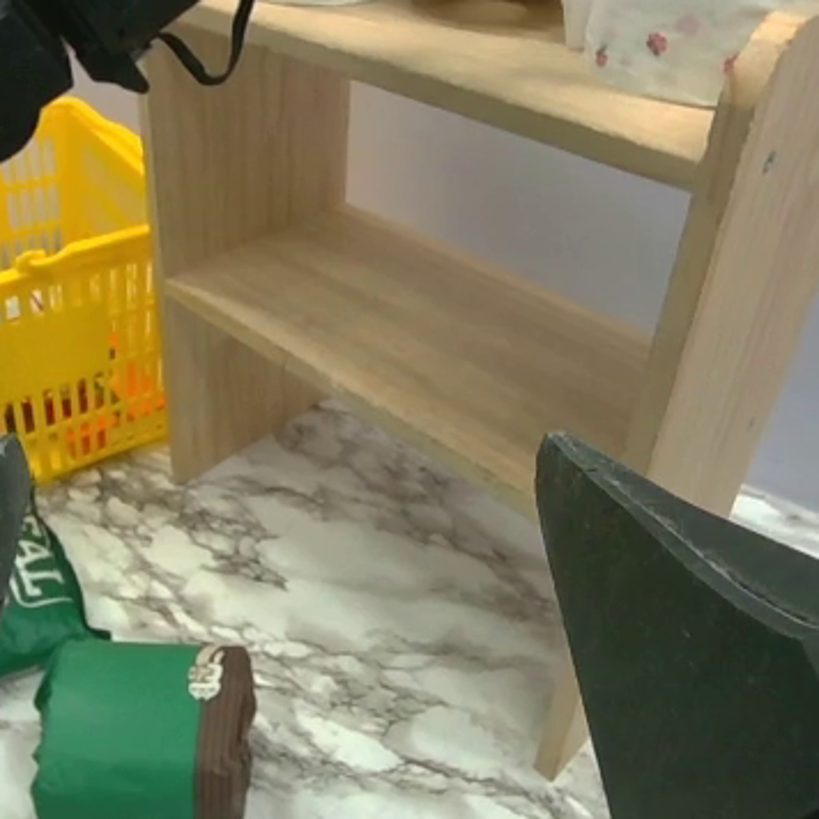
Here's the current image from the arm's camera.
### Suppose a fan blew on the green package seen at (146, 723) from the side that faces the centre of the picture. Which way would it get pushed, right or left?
left

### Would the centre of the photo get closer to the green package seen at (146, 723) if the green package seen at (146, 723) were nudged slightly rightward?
yes

